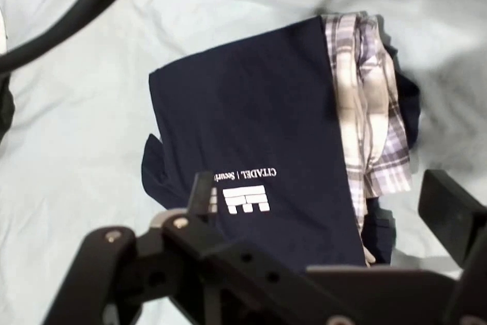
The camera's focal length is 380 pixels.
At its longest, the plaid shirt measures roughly 0.177 m.
